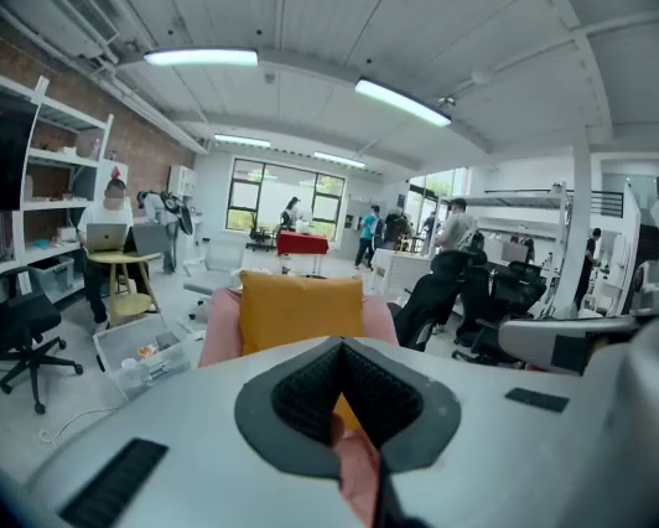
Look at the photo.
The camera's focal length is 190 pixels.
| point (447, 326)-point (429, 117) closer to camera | point (429, 117) |
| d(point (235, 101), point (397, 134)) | 2.8m |
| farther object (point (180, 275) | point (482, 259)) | point (180, 275) |
